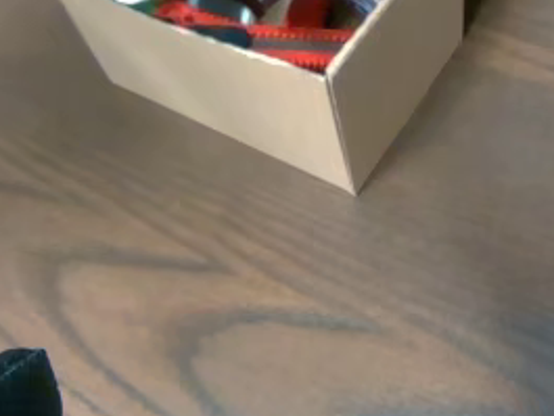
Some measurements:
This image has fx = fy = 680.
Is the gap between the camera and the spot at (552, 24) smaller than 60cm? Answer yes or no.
yes

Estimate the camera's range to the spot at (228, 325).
35.5cm

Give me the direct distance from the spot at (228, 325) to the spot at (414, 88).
16.6cm

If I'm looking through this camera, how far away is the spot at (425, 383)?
31.6cm

